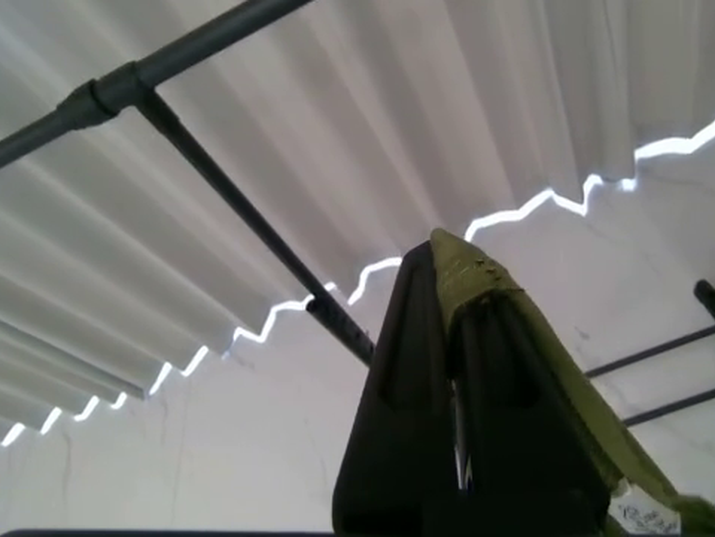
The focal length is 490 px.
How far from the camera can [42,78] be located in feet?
3.706

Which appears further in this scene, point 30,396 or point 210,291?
point 30,396

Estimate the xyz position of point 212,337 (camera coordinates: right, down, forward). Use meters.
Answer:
(-0.522, 0.253, 1.808)

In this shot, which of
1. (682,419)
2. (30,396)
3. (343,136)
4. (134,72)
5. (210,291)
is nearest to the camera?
(134,72)

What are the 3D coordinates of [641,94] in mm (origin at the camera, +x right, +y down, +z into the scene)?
(796, -486, 1281)

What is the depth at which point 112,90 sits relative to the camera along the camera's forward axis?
46.6 centimetres

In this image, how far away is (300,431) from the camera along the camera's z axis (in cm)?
149.6

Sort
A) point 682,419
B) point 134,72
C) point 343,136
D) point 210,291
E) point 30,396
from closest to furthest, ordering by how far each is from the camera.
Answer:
point 134,72, point 682,419, point 343,136, point 210,291, point 30,396

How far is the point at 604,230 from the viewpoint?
1.409m

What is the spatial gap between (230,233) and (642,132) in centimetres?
130.7

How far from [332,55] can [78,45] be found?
0.548m

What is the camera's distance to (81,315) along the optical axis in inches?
63.42

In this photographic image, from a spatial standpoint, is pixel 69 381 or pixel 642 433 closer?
pixel 642 433

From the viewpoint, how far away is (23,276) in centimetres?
147.3

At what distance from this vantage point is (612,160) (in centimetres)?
141.4

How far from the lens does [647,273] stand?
1.268 meters

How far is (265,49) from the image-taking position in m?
1.136

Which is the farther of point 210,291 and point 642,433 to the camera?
point 210,291

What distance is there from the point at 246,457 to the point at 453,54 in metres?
1.308

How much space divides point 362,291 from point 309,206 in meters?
0.386

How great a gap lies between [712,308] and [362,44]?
106.9 cm

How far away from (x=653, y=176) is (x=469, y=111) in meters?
0.654

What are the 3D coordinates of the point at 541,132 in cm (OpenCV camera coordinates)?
(53.3, -39.3, 134.8)
